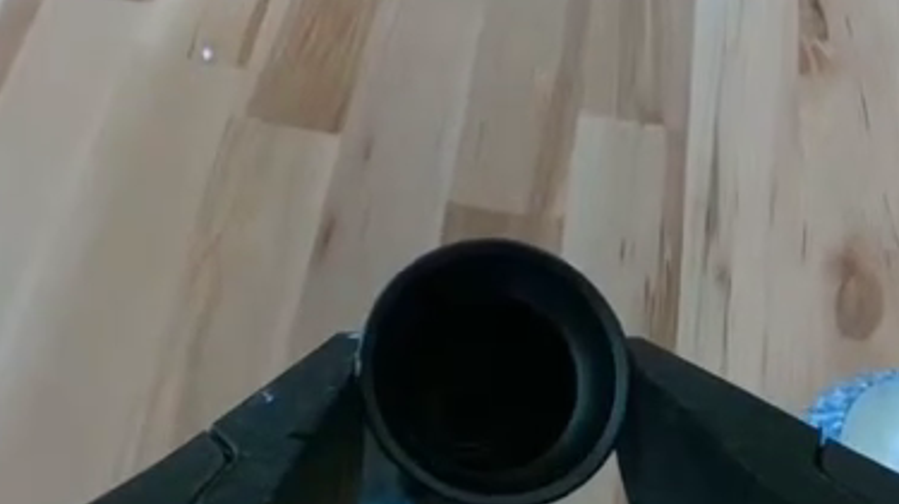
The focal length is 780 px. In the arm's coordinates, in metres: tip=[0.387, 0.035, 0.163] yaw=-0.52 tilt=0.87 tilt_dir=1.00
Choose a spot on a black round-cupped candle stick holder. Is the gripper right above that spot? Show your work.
Black round-cupped candle stick holder: at (492, 358)
Going straight down, the gripper lands at: (490, 386)
Error right in the picture ≈ -0.001 m
Error up in the picture ≈ 0.003 m
Picture right, in the arm's axes = (cos(yaw), sin(yaw)) = (cos(-0.52), sin(-0.52)) = (0.868, -0.497)
Picture up, in the arm's axes = (-sin(yaw), cos(yaw)) = (0.497, 0.868)
Move = error right · picture right + error up · picture up = -0.001 · (0.868, -0.497) + 0.003 · (0.497, 0.868) = (0.001, 0.003) m
Target = tip + move = (0.387, 0.035) + (0.001, 0.003) = (0.388, 0.038) m
Distance to move = √(0.001² + 0.003²) = 0.003 m
Lined up (within 0.02 m)? 0.003 < 0.02, so yes
